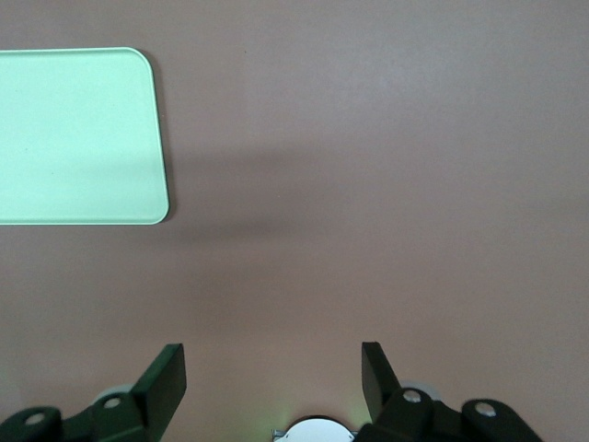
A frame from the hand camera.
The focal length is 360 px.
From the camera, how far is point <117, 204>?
58.2 centimetres.
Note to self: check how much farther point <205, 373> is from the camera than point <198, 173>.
11.1 centimetres.
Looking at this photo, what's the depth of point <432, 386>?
65.0 centimetres.
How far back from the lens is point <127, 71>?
52.0 centimetres.
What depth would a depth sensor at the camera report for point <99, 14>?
50.2 centimetres.
